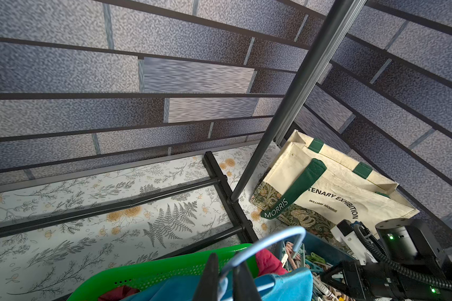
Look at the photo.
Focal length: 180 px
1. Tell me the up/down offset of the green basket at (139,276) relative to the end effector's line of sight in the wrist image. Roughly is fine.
Down by 22 centimeters.
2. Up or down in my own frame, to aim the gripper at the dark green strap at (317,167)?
Down.
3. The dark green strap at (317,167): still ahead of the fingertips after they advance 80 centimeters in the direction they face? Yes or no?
No.
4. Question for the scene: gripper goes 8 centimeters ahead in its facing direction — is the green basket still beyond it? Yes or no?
Yes.
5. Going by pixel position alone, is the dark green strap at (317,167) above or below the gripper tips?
Above.
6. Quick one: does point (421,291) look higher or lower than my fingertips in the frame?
Lower.
